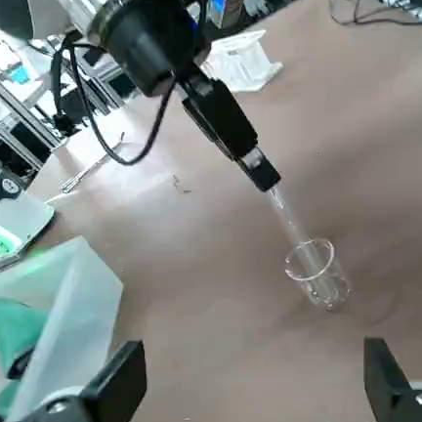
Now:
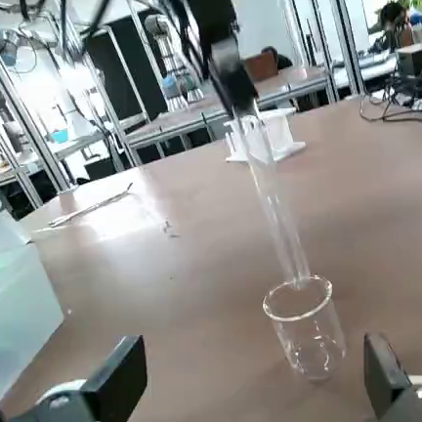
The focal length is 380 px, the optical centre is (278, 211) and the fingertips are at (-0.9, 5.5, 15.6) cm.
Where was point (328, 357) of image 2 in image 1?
[338, 292]
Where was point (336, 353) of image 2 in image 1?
[344, 288]
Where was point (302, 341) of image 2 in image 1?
[317, 282]
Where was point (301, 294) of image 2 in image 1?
[310, 253]
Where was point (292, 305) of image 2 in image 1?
[305, 266]
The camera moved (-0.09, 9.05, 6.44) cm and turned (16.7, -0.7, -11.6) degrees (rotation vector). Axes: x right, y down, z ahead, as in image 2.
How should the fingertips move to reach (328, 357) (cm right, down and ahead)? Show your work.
Same point in image 1: (338, 292)
Lens distortion: small
Corrected for the turn = (338, 292) rotated by (-16.7, 0.7, 11.6) degrees = (318, 432)
Parallax in y = 432 - 357 = 75 px
Pixels from centre = 432 - 211 = 221 px
Depth = (focal length × move down - pixels from centre × move ahead) / parallax = (380 × 9.05 - 221 × 6.44) / 75 = (3439 - 1423.24) / 75 = 2015.76 / 75 = 26.9 cm
Right of the camera = (x - centre x) × depth / focal length = (328 - 278) × 26.9 / 380 = 3.5 cm
Down from the camera = (y - centre y) × depth / focal length = (357 - 211) × 26.9 / 380 = 10.3 cm
From the fingertips = (right, down, depth) - fingertips = (3.5, 10.3, 26.9) - (-0.9, 5.5, 15.6) = (4.4, 4.8, 11.3) cm
Between the fingers? no
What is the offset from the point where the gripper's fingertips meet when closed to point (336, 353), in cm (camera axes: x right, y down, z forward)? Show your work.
Same point in image 1: (344, 288)
Lens distortion: small
Corrected for the turn = (344, 288) rotated by (-16.7, 0.7, 11.6) degrees = (326, 428)
Parallax in y = 428 - 353 = 75 px
Pixels from centre = 428 - 211 = 217 px
Depth = (focal length × move down - pixels from centre × move ahead) / parallax = (380 × 9.05 - 217 × 6.44) / 75 = (3439 - 1397.48) / 75 = 2041.52 / 75 = 27.2 cm
Right of the camera = (x - centre x) × depth / focal length = (336 - 278) × 27.2 / 380 = 4.2 cm
Down from the camera = (y - centre y) × depth / focal length = (353 - 211) × 27.2 / 380 = 10.2 cm
From the fingertips = (right, down, depth) - fingertips = (4.2, 10.2, 27.2) - (-0.9, 5.5, 15.6) = (5.1, 4.7, 11.6) cm
Between the fingers? no
